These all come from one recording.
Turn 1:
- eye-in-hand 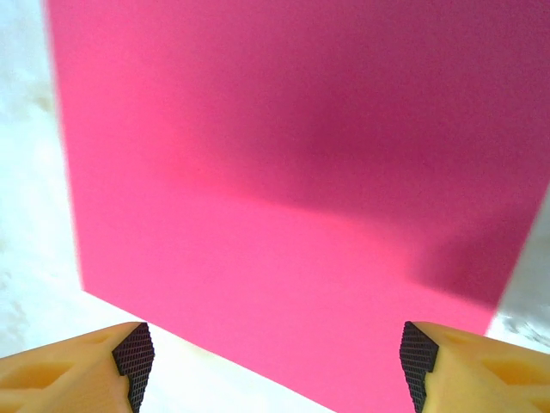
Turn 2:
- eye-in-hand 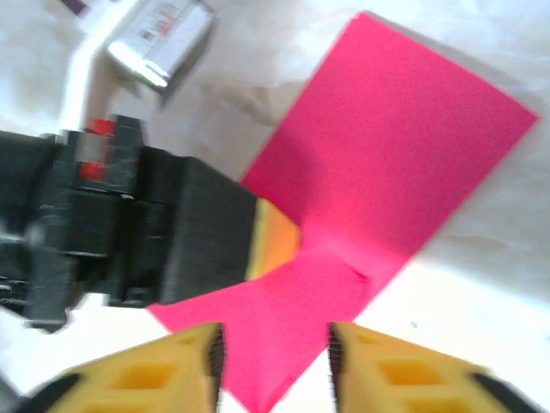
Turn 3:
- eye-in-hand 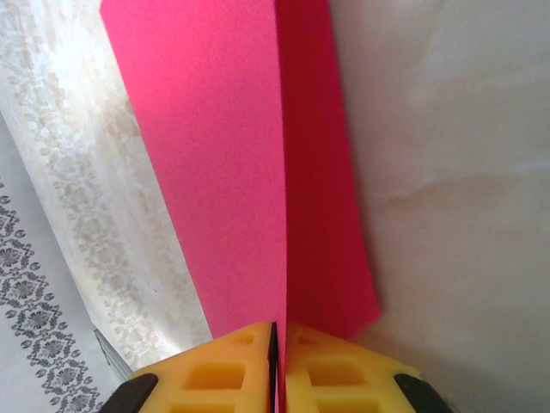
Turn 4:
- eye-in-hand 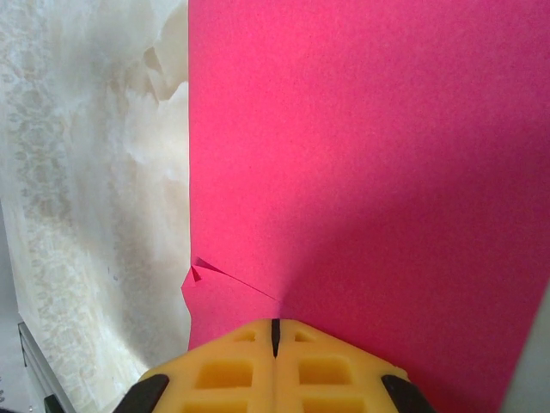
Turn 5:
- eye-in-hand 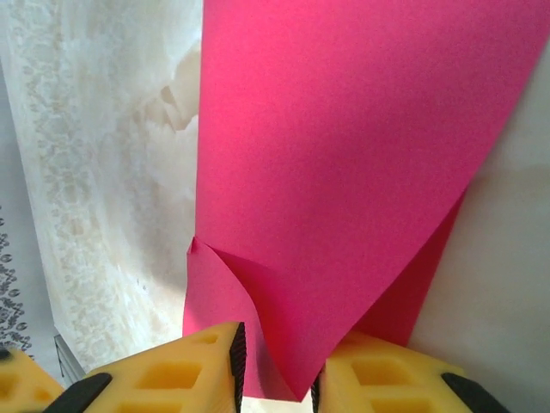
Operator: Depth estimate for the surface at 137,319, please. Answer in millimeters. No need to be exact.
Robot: 231
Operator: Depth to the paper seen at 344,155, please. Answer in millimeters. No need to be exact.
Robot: 84
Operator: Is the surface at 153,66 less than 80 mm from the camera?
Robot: Nope
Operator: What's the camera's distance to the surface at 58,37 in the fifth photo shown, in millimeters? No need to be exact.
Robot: 252
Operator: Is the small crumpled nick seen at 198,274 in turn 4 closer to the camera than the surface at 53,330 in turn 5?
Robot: Yep
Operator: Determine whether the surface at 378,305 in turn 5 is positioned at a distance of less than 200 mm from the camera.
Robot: Yep
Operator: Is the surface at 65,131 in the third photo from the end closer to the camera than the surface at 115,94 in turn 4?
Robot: Nope
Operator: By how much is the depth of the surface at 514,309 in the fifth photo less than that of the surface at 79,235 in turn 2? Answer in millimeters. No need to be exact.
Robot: 36
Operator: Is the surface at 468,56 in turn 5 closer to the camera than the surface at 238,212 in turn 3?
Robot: Yep
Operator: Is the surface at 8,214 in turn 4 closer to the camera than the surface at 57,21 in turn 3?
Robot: Nope
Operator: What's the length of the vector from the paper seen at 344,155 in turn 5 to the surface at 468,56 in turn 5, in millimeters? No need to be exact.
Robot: 33
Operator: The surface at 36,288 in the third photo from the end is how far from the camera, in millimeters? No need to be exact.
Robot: 565
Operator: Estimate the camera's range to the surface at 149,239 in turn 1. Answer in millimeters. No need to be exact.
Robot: 156
